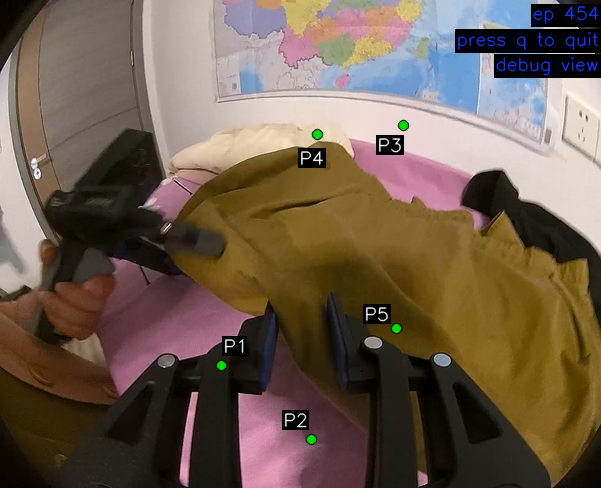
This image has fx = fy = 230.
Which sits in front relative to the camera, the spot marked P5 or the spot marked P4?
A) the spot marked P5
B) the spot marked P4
A

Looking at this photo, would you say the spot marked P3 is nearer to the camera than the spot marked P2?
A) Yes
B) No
B

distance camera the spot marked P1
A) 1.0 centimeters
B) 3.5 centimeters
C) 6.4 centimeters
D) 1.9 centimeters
C

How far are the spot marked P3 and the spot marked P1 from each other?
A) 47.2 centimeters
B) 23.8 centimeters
A

